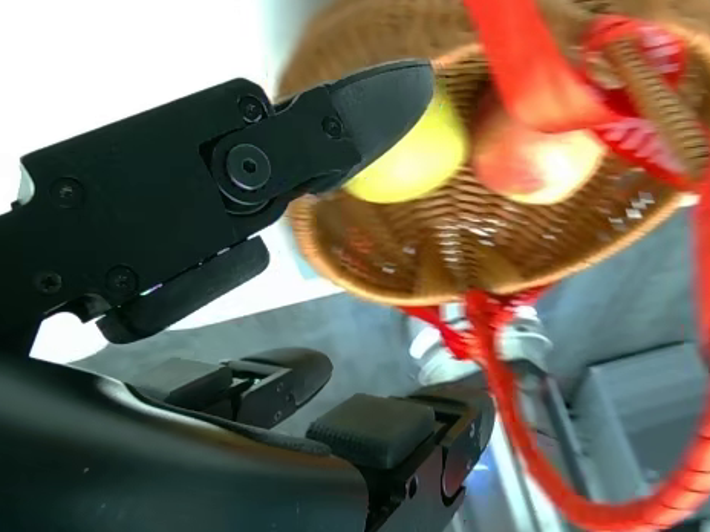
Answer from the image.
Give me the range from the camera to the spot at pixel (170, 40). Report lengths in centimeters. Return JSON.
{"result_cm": 25.7}
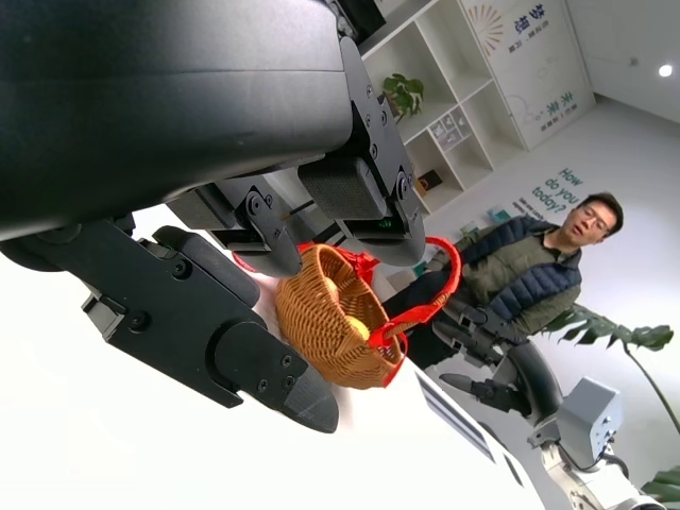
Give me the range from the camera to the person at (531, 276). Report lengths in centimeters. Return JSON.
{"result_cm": 201.3}
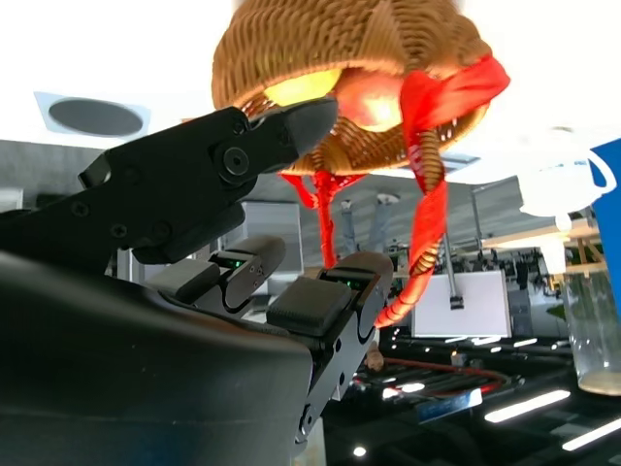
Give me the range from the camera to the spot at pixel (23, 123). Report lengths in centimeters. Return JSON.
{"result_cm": 37.3}
